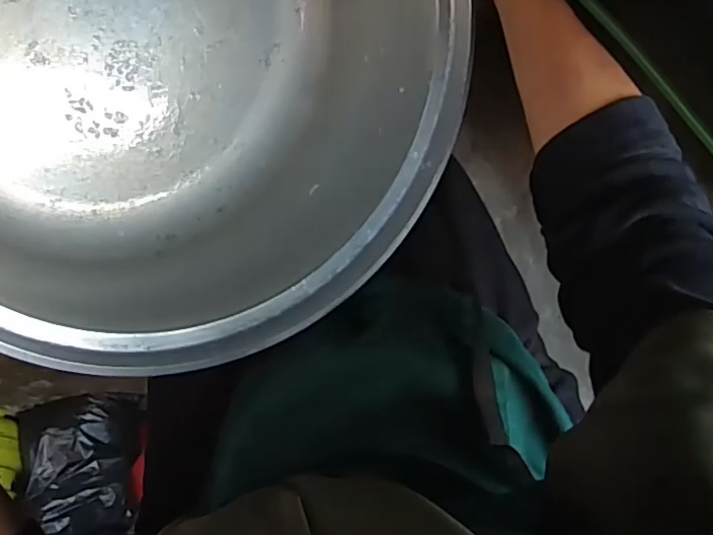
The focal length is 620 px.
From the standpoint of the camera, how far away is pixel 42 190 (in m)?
0.454

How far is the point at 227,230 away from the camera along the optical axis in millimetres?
526

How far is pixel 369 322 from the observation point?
1.384 feet

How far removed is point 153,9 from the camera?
47.4 centimetres

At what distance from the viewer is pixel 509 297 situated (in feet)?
1.600

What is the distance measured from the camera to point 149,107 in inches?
19.38

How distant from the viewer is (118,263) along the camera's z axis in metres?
0.464

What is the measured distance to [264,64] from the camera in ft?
1.804

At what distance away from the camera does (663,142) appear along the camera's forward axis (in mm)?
314
